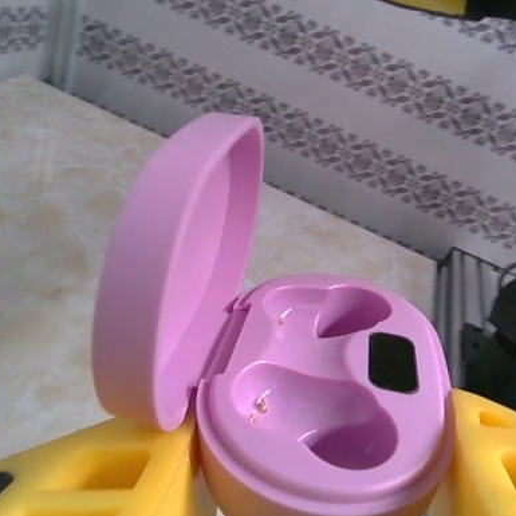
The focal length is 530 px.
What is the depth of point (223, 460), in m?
0.07
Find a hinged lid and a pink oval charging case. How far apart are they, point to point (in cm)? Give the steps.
Hinged lid: at (164, 272), depth ≈ 6.2 cm
Pink oval charging case: at (312, 375), depth ≈ 8.4 cm
Gap across the image ≈ 2.5 cm
Depth gap = 8.4 - 6.2 = 2.2 cm
Distance = √(gap across the image² + depth gap²) = √(2.5² + 2.2²) = 3.3 cm
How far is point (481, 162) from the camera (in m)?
0.80
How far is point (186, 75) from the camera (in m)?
0.85
